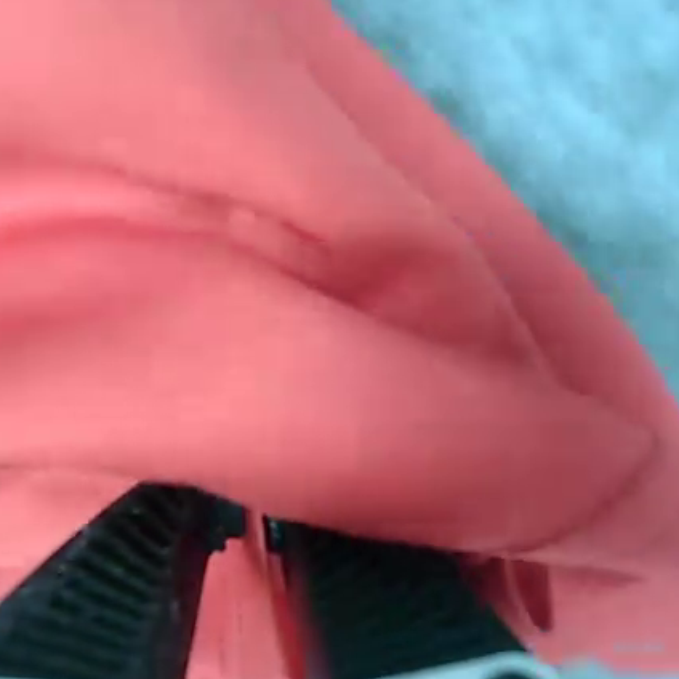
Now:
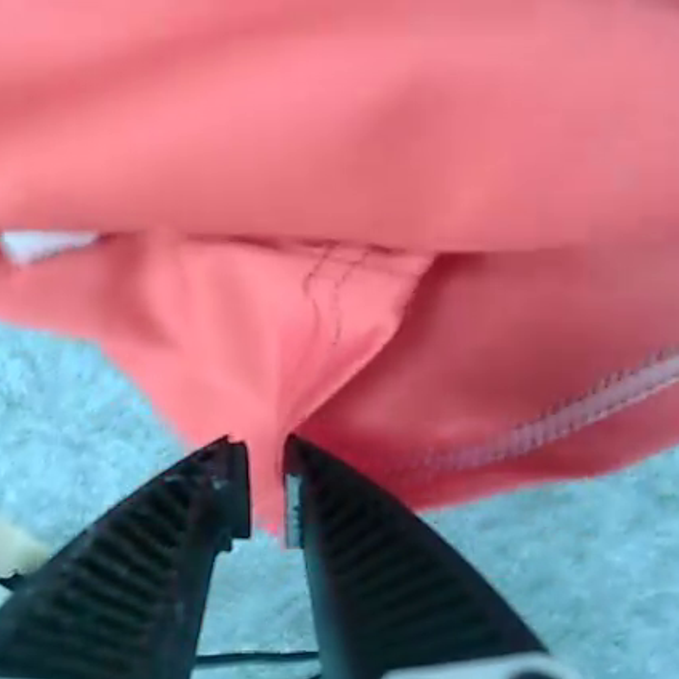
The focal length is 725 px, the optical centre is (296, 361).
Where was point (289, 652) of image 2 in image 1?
out of view
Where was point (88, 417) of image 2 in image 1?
hidden
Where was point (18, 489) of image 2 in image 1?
out of view
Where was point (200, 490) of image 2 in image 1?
on the gripper
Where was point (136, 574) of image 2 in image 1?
on the gripper
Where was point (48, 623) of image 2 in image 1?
on the gripper
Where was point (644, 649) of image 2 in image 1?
out of view
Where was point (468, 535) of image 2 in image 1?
out of view
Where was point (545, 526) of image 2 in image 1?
out of view
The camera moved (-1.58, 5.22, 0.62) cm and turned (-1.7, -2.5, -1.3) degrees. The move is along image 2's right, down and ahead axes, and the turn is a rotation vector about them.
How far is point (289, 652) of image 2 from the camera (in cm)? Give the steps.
Same point in image 1: out of view, so can't triangulate
Estimated depth ≈ 26.6 cm
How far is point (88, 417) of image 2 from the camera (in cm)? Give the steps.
Same point in image 1: hidden, so can't triangulate
Estimated depth ≈ 21.0 cm
